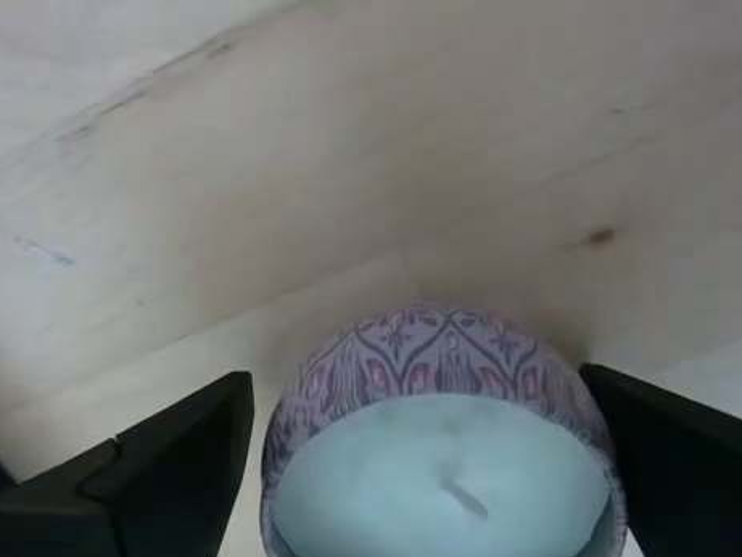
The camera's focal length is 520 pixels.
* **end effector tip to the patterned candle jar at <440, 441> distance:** 3 cm
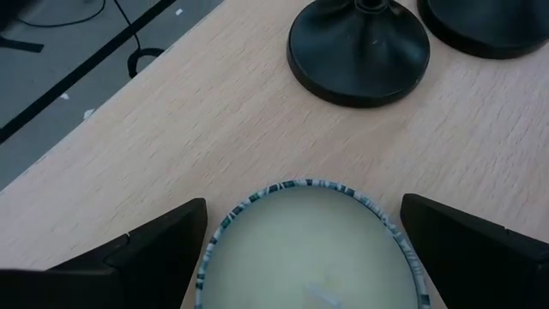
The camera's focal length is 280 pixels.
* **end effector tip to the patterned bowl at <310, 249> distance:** 3 cm
